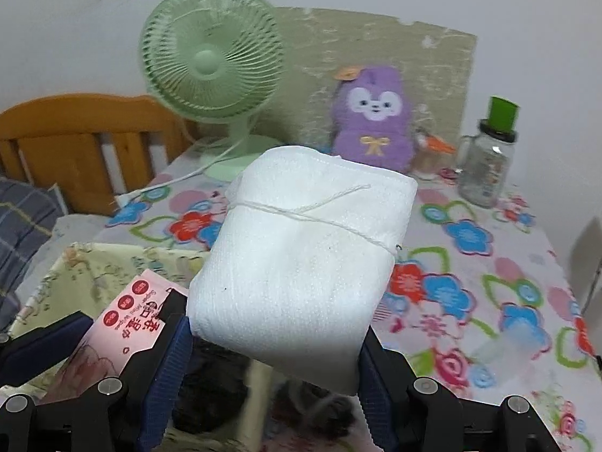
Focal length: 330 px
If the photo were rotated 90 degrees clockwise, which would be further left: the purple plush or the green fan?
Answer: the purple plush
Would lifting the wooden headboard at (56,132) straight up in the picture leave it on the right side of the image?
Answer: no
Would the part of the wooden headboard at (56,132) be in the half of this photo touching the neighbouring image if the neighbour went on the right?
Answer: no
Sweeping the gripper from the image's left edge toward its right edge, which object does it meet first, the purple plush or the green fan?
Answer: the green fan
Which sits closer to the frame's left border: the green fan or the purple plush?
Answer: the green fan
